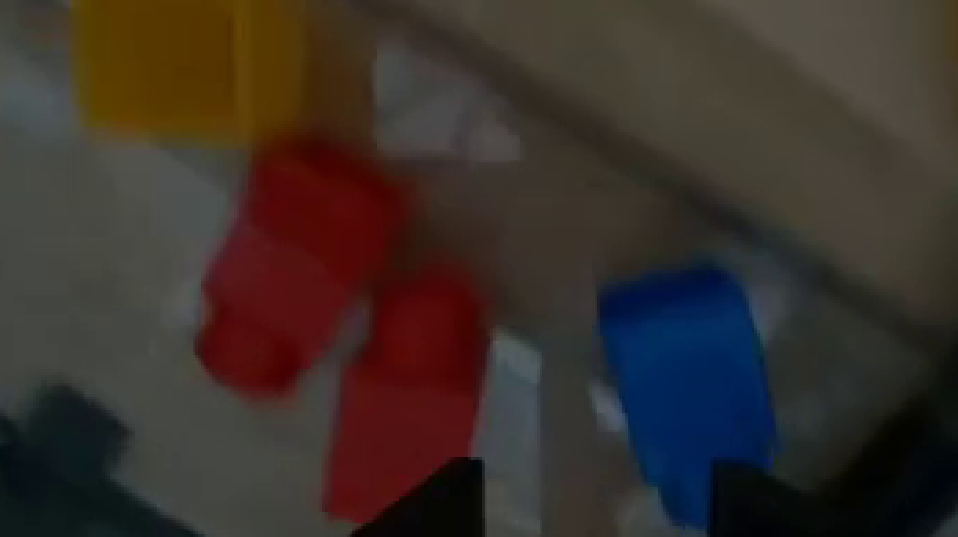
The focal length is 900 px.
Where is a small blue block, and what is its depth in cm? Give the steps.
Pixel: (678, 323)
Edge pixels: (626, 415), (763, 376)
Size in the image = √((763 − 626)² + (415 − 376)²) = 142 px
Real size ≈ 3.1 cm
Depth = focal length × real size ÷ size in the image = 900 × 3.1 ÷ 142 = 19.6 cm
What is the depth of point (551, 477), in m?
0.25
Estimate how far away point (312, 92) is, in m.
0.22
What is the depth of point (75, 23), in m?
0.16
